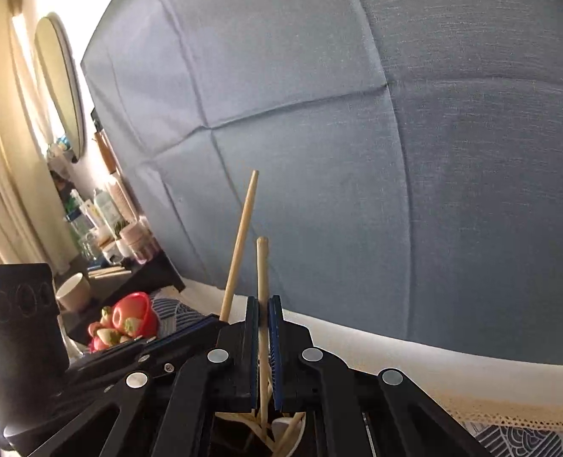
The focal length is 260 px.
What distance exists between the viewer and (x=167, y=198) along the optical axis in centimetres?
45.6

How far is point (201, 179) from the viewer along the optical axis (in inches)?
14.08

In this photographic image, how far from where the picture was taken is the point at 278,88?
216 millimetres

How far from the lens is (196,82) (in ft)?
0.859

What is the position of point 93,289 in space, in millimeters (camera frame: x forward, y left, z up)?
(582, 525, -169)

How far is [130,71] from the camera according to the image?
312 millimetres

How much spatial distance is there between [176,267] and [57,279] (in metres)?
0.667

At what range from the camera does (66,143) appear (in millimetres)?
874

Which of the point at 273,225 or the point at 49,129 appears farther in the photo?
the point at 49,129

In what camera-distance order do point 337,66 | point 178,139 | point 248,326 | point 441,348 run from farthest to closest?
1. point 178,139
2. point 441,348
3. point 337,66
4. point 248,326

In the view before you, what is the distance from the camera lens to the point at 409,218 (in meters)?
0.213

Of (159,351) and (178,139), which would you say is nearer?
(159,351)

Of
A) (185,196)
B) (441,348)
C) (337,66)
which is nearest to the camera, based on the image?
(337,66)

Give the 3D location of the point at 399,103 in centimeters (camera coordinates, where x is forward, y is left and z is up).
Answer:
(16.6, -9.0, 9.3)

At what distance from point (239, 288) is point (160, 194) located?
238 mm

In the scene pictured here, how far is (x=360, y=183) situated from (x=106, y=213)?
2.402ft

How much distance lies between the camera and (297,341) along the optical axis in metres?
0.088

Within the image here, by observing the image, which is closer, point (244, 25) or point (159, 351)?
point (159, 351)

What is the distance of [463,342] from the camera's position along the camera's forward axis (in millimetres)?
241

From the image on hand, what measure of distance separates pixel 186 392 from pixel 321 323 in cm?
35.6

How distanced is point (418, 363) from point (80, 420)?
0.356 meters

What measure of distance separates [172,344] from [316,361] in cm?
8.3

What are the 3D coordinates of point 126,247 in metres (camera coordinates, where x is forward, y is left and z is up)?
(0.624, 0.422, -0.049)
